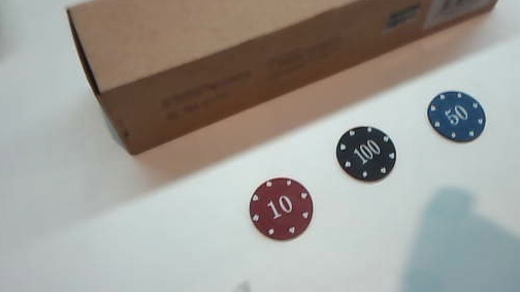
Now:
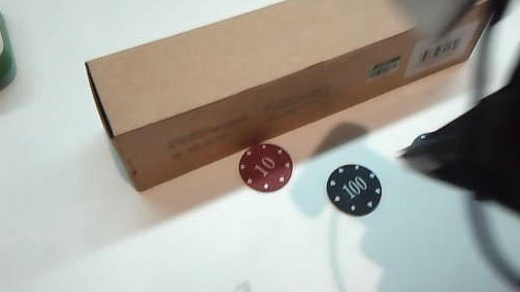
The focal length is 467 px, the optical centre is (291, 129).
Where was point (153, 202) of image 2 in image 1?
[148, 167]
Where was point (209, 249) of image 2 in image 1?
[209, 217]
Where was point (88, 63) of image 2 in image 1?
[69, 10]
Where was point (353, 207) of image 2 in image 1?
[365, 174]
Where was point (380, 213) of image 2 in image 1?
[394, 179]
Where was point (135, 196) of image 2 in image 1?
[129, 161]
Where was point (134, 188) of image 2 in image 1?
[127, 151]
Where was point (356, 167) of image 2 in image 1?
[369, 130]
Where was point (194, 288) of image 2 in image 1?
[192, 259]
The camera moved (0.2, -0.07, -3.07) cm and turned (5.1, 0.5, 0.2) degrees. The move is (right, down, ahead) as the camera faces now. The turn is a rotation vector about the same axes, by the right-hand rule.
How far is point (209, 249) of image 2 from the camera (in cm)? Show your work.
In image 1: (209, 217)
Lens distortion: small
Without the rotation = (209, 217) rotated by (-5.1, -0.5, -0.2) degrees = (203, 261)
Shift in y = 261 - 249 = 12 px
Pixels from centre = 261 - 129 = 132 px
Depth = (focal length * move down - pixels from centre * move ahead) / shift = (467 * (-0.07) - 132 * (-3.07)) / 12 = (-32.69 - (-405.24)) / 12 = 372.55 / 12 = 31.0 cm
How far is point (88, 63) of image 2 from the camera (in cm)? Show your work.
In image 1: (69, 10)
Lens distortion: small
Without the rotation = (69, 10) rotated by (-5.1, -0.5, -0.2) degrees = (68, 54)
Shift in x = 68 - 88 = -20 px
Pixels from centre = 68 - 291 = -223 px
Depth = (focal length * move right - pixels from centre * move ahead) / shift = (467 * 0.2 - (-223) * (-3.07)) / (-20) = (93.4 - 684.61) / (-20) = -591.21 / (-20) = 29.6 cm
